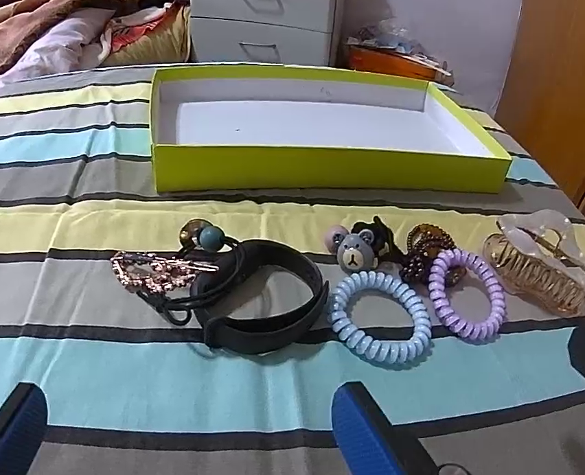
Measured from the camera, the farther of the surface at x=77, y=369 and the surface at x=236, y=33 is the surface at x=236, y=33.
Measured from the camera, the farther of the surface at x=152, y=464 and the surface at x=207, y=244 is the surface at x=207, y=244.
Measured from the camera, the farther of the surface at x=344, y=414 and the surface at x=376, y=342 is the surface at x=376, y=342.
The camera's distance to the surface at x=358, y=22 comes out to 1.35 m.
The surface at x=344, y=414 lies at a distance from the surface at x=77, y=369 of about 0.12 m.
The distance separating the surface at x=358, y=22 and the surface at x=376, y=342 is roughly 1.43 m.
